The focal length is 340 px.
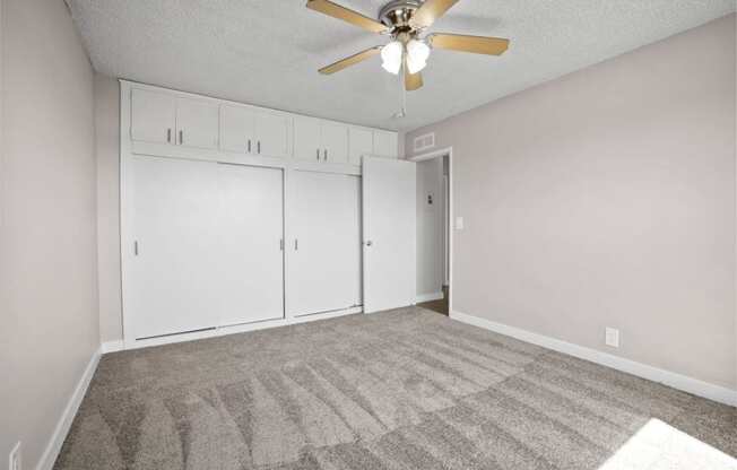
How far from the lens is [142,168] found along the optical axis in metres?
3.10

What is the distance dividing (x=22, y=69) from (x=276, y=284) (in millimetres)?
2737

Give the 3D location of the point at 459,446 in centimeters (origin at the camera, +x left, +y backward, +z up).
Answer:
(-46, -171, -107)

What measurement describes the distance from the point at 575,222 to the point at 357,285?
254 centimetres

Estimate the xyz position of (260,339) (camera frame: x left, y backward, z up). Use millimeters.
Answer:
(1071, -3355, -1037)

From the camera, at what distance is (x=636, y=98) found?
2.49 m

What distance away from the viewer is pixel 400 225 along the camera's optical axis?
4.57 metres

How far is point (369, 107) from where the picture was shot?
3.71 metres

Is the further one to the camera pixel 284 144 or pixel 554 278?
pixel 284 144

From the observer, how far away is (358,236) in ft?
14.4

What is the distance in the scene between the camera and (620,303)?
102 inches

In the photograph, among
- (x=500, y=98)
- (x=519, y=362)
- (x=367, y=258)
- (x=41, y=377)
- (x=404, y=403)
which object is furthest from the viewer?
(x=367, y=258)

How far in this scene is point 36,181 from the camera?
154cm

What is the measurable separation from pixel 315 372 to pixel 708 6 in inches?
136

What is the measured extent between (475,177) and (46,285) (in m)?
3.58

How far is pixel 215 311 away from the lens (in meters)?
3.44

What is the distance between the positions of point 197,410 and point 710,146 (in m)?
3.62

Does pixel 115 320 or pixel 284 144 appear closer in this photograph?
pixel 115 320

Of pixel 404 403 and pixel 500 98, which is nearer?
pixel 404 403

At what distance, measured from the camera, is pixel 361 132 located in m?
4.40

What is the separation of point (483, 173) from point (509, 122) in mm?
562

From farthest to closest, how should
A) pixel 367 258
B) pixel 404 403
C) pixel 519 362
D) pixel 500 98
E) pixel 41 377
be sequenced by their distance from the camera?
pixel 367 258 → pixel 500 98 → pixel 519 362 → pixel 404 403 → pixel 41 377

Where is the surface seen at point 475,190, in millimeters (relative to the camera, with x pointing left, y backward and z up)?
(-1189, -3766, 497)
